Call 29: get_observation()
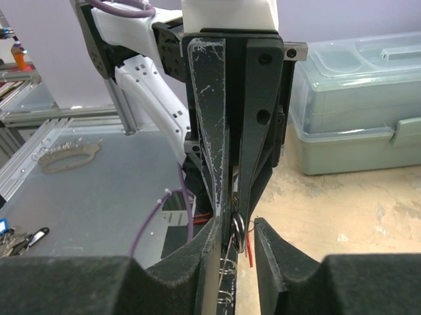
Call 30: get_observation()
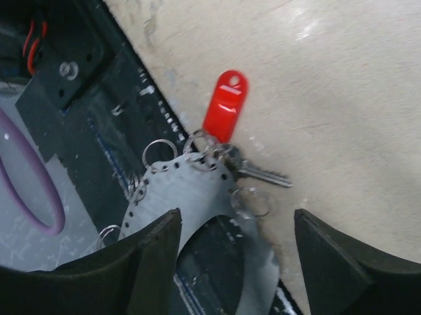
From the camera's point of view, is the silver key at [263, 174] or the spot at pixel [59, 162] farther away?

the spot at pixel [59, 162]

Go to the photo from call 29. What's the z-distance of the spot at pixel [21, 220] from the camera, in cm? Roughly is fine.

62 centimetres

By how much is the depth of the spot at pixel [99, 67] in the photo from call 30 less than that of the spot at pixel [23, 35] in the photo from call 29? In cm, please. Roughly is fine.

65 centimetres

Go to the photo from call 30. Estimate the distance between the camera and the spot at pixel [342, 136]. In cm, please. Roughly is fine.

15 centimetres

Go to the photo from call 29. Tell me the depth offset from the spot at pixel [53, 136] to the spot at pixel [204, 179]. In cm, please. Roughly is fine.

-63 centimetres

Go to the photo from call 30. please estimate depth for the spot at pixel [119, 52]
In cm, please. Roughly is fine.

22 centimetres

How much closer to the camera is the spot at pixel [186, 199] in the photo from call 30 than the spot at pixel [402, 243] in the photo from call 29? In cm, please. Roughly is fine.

24 centimetres

